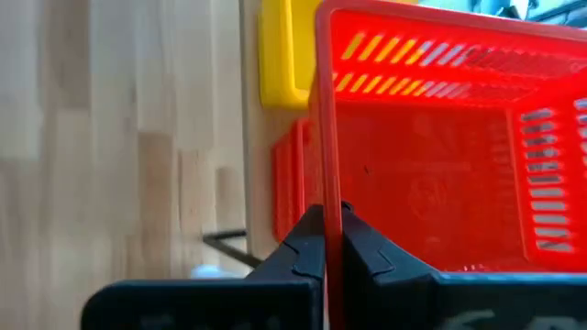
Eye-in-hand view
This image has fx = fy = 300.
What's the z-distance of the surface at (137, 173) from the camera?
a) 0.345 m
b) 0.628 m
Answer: a)
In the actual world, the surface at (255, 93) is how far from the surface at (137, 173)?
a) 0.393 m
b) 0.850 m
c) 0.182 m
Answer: c)
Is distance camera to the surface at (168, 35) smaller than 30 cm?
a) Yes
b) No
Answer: b)
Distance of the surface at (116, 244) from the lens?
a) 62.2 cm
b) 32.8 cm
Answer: b)
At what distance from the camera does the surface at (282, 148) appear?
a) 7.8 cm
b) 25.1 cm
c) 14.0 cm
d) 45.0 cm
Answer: b)
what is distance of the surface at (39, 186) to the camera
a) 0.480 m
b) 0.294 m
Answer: b)
